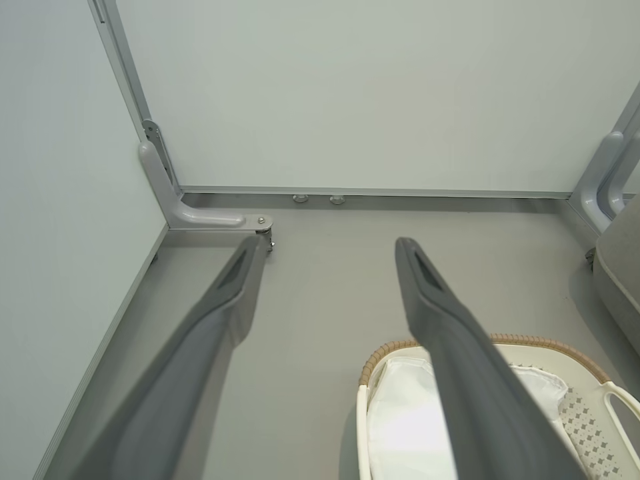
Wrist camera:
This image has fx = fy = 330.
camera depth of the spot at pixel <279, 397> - 0.495 metres.
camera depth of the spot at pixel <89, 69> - 0.406 metres.
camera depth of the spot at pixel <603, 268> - 0.536 metres.
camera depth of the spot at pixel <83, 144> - 0.404 metres.
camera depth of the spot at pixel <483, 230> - 0.758 metres.
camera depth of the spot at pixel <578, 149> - 0.665 metres.
